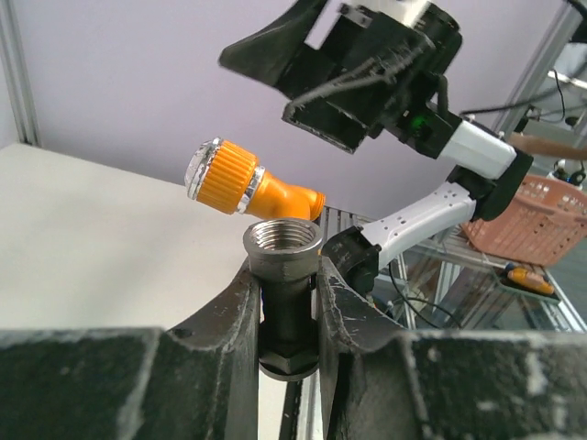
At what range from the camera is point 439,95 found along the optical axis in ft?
1.259

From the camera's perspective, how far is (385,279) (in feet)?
2.418

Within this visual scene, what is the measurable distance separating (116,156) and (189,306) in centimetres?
49.6

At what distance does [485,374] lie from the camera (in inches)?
1.28

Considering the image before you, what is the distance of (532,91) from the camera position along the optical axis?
2.194 feet

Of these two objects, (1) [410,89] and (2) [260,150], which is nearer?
(1) [410,89]

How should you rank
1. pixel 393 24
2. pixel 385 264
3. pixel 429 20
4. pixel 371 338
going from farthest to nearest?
pixel 385 264 > pixel 429 20 > pixel 393 24 > pixel 371 338

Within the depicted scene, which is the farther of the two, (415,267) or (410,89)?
(415,267)

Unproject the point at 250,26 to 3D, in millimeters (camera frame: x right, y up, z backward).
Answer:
(-86, 371, -675)

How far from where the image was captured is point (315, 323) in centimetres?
12.6

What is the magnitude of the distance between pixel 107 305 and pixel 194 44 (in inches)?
20.25

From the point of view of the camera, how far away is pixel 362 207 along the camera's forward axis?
2.878 ft

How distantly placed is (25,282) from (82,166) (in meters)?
0.351

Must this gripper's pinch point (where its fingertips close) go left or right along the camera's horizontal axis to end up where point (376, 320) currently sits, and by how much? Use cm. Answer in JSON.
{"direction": "right", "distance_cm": 2.1}

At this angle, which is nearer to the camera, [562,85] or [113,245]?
[113,245]

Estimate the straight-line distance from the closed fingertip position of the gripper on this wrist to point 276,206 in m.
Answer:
0.059

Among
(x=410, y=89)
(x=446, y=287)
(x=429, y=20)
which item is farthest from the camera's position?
(x=446, y=287)

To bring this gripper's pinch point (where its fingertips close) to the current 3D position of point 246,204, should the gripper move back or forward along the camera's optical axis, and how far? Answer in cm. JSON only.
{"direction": "forward", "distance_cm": 4.9}

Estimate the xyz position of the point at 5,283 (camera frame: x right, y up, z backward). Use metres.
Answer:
(-0.422, -0.091, -0.512)

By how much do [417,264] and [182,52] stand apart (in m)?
0.705

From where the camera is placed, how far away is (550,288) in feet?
2.555

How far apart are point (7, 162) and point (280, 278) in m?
0.871

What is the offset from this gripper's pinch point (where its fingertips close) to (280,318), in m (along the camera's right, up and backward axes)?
(-0.003, -0.014, 0.030)

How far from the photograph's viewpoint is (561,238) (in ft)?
2.713

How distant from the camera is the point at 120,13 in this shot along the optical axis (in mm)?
687

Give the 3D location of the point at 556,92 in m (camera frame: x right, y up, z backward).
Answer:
(0.558, 0.276, -0.758)

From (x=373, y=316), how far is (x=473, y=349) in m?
0.052
